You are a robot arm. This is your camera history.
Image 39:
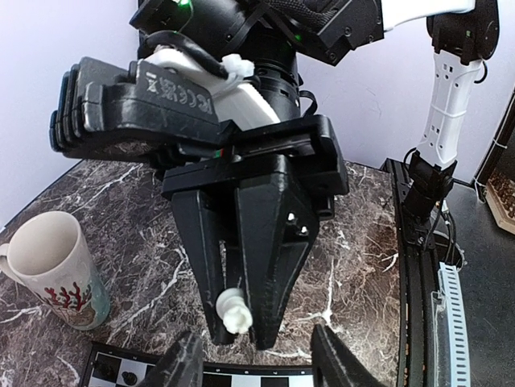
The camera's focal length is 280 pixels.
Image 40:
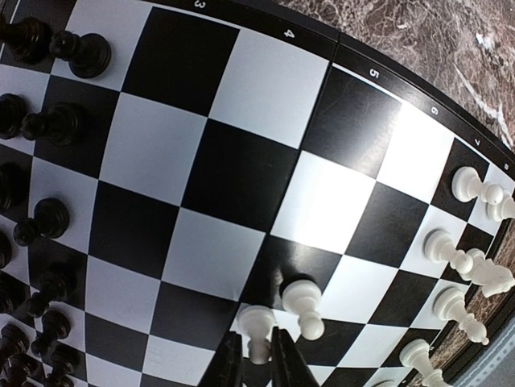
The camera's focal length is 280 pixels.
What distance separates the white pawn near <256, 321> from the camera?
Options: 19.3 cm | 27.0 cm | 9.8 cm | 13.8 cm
9.8 cm
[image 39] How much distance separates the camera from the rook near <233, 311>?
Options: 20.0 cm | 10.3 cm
10.3 cm
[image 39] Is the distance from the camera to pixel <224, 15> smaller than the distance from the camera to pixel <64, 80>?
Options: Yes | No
No
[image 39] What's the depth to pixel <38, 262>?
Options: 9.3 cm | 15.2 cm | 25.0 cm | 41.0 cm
25.0 cm
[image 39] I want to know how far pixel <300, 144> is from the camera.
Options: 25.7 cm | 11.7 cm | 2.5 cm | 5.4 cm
11.7 cm
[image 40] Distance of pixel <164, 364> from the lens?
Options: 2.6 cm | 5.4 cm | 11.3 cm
11.3 cm
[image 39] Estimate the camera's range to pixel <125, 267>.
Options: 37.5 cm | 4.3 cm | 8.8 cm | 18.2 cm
37.5 cm
